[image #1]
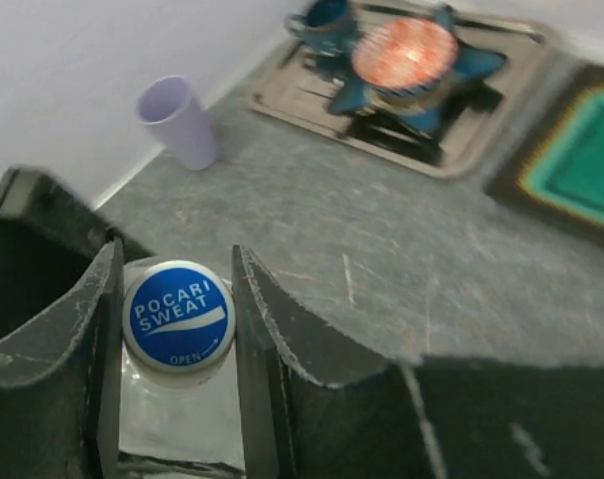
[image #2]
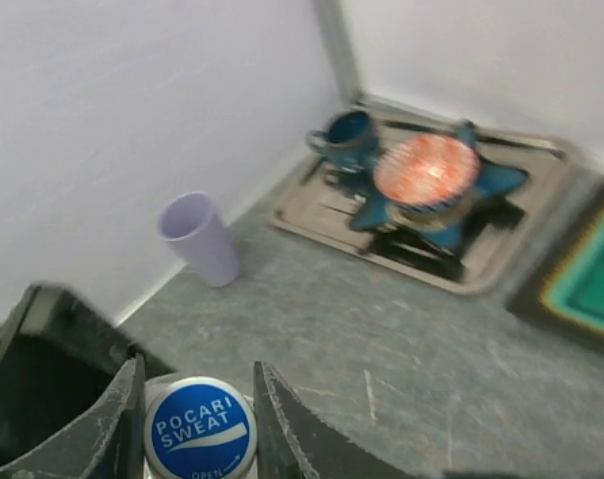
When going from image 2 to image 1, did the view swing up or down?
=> Down.
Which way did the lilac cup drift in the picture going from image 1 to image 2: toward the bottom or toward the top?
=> Toward the bottom.
